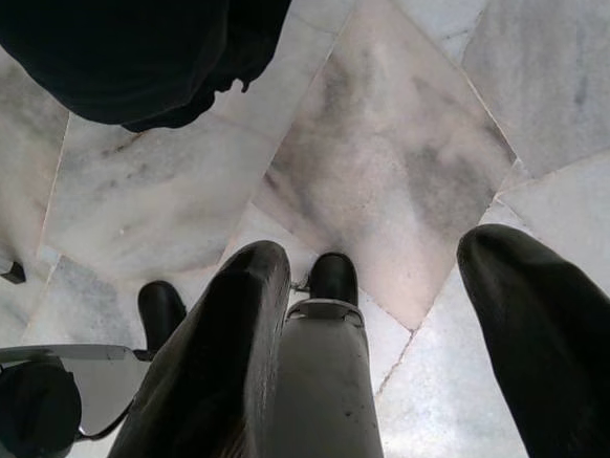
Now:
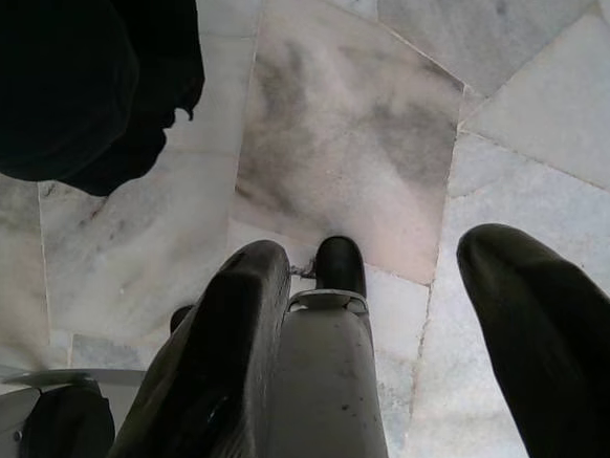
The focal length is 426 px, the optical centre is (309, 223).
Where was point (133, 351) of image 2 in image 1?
[114, 291]
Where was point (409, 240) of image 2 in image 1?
[410, 283]
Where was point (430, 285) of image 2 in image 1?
[413, 331]
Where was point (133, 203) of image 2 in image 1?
[161, 152]
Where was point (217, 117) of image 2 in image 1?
[271, 100]
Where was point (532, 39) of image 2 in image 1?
[597, 139]
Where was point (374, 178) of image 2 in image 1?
[399, 214]
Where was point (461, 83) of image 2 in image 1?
[514, 155]
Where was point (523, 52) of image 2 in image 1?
[583, 148]
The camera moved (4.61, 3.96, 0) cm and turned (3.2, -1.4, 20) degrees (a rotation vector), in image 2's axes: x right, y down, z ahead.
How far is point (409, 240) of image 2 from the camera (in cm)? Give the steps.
Same point in image 1: (410, 283)
Lens distortion: small
Corrected for the turn = (410, 283) rotated by (-3.2, 1.4, -20) degrees = (440, 267)
Parallax in x = 440 - 409 = 31 px
Pixels from centre = 440 - 309 = 131 px
Depth = (focal length * move right - pixels from centre * move ahead) / parallax = (426 * 4.61 - 131 * 0) / 31 = (1963.86 - 0) / 31 = 1963.86 / 31 = 63.4 cm
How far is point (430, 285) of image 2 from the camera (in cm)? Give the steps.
Same point in image 1: (413, 331)
Lens distortion: small
Corrected for the turn = (413, 331) rotated by (-3.2, 1.4, -20) degrees = (461, 312)
Parallax in x = 461 - 430 = 31 px
Pixels from centre = 461 - 309 = 152 px
Depth = (focal length * move right - pixels from centre * move ahead) / parallax = (426 * 4.61 - 152 * 0) / 31 = (1963.86 - 0) / 31 = 1963.86 / 31 = 63.4 cm
